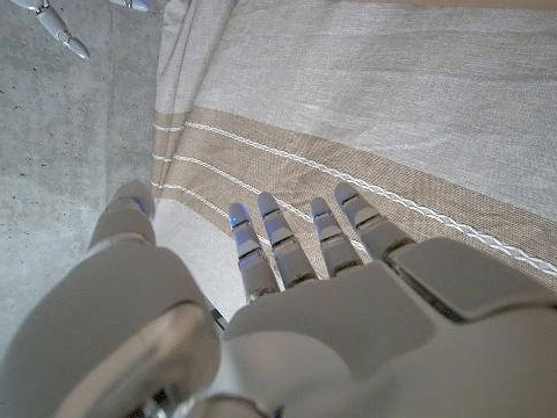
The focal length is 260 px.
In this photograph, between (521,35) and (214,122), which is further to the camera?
(214,122)

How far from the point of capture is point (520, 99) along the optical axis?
36.4 centimetres

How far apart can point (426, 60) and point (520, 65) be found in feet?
0.385

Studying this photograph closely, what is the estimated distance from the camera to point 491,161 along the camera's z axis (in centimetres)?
38.4

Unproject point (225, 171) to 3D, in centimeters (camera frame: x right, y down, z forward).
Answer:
(-15.8, -10.2, 76.3)

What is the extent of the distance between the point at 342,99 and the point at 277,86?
0.570ft

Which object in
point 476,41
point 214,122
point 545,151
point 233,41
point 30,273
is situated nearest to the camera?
point 545,151

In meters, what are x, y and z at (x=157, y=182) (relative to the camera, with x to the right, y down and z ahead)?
(-0.486, -0.095, 1.021)

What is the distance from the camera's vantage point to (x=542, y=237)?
0.354 metres

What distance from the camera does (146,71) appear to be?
34.82 inches

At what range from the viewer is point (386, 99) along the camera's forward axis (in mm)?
468

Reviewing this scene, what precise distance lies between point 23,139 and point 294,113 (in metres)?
0.769

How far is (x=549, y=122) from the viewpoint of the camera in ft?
1.140

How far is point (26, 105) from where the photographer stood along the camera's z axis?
694 mm

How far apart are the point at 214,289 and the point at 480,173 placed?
750 millimetres

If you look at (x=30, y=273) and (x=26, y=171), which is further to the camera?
(x=30, y=273)

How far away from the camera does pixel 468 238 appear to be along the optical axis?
0.404m

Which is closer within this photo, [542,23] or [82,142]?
[542,23]

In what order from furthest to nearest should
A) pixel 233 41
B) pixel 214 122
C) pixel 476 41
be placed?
pixel 214 122, pixel 233 41, pixel 476 41

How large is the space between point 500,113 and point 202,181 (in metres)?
0.729

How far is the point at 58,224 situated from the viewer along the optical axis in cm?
86.6

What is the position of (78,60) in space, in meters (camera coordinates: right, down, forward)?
(-0.581, -0.393, 0.741)

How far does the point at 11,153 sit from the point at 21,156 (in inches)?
0.85
